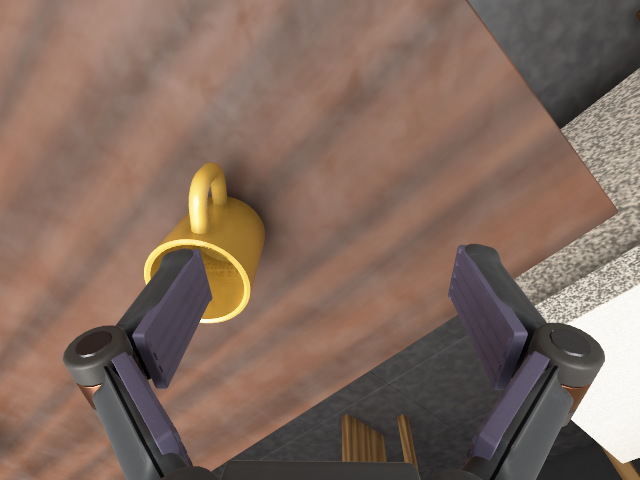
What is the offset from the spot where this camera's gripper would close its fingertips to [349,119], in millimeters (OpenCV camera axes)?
(18, -98, 107)

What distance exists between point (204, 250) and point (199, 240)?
3.57 inches

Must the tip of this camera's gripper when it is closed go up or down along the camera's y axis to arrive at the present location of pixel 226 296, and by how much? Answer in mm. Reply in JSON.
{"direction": "down", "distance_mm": 31}

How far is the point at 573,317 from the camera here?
1.704 ft

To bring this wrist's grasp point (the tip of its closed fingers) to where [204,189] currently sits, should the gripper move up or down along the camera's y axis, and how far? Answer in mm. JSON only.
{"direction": "up", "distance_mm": 43}

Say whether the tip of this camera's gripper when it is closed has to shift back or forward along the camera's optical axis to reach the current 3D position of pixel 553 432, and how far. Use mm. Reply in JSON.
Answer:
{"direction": "back", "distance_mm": 59}

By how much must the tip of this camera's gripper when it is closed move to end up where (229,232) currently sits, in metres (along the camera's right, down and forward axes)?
(-0.064, -0.017, 0.095)

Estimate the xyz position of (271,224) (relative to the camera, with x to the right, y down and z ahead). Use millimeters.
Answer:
(-41, -13, 288)

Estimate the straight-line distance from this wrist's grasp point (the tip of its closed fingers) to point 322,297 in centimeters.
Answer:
19.6

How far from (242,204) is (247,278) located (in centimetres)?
7.2

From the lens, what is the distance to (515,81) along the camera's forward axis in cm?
22.7

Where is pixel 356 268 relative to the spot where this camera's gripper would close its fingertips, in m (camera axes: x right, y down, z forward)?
(0.030, 0.013, 0.173)

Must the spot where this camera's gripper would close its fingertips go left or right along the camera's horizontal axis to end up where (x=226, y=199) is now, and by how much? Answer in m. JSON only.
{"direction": "left", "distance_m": 0.074}

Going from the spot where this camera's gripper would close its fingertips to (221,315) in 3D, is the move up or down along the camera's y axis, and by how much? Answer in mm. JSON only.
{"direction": "down", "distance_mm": 41}

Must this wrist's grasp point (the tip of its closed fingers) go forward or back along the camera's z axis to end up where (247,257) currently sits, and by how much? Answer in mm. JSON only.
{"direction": "forward", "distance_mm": 96}

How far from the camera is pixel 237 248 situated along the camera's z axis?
0.23m

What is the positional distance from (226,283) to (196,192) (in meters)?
0.10

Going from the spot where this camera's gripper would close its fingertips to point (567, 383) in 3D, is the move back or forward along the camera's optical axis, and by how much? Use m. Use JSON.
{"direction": "back", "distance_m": 0.053}

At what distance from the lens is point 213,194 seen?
0.825 ft

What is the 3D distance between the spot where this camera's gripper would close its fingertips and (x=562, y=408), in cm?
8.2
